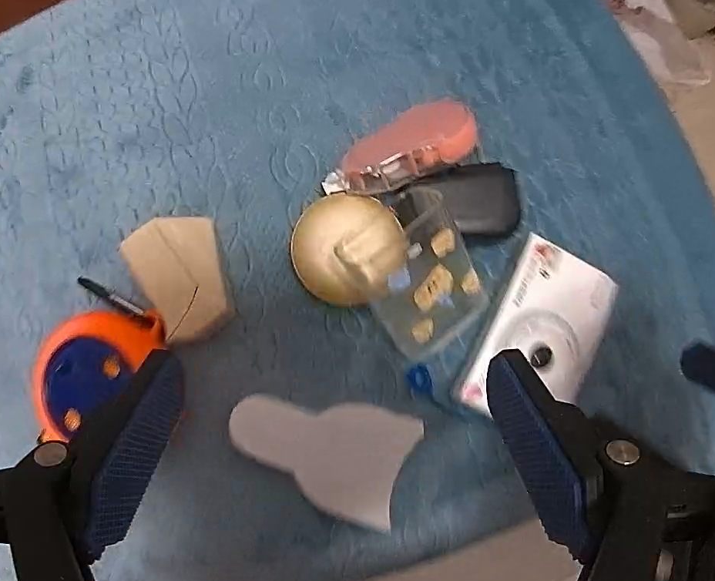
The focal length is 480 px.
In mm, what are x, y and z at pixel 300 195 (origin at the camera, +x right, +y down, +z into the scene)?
(-29, -48, 234)

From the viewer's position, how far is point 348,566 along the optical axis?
0.209 meters

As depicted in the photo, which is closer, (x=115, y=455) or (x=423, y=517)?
(x=115, y=455)

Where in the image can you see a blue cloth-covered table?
[176, 102]

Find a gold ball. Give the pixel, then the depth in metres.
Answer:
[342, 249], 0.213 metres

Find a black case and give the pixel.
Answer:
[477, 198]

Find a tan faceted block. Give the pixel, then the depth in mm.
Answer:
(179, 274), 203 mm

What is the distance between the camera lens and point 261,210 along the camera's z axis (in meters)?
0.232

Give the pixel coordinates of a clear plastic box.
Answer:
[425, 287]

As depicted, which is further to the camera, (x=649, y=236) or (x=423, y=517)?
(x=649, y=236)

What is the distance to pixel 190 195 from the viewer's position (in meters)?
0.232

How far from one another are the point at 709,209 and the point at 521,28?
172 millimetres

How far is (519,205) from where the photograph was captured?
221 millimetres

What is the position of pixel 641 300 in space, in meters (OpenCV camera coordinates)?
(0.161, 0.010, 0.235)

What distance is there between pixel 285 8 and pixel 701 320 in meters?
0.321

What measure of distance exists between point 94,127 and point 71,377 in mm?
146

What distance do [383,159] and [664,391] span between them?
0.678 ft

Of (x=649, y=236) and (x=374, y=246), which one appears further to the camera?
(x=649, y=236)

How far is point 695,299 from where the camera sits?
0.237m

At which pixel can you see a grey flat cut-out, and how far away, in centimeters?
(330, 448), 20.1 centimeters

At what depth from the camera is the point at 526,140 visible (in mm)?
245

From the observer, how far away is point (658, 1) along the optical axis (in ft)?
2.803

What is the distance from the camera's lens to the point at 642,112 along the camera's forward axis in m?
0.252
